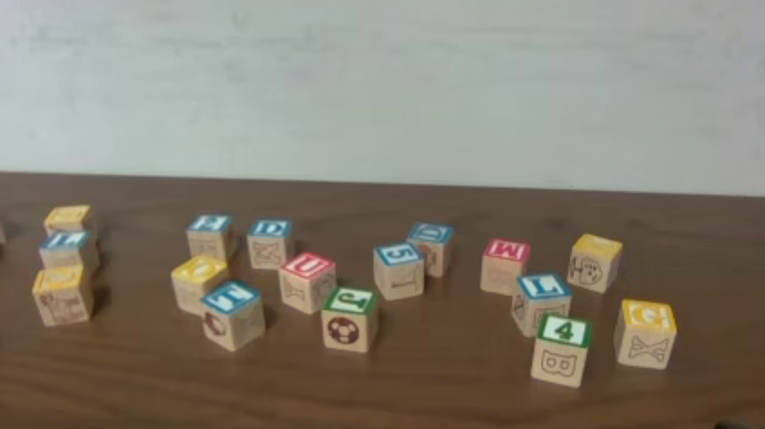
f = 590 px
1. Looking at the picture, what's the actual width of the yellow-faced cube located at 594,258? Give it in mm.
35 millimetres
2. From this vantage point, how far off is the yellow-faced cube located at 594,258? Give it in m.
0.439 metres
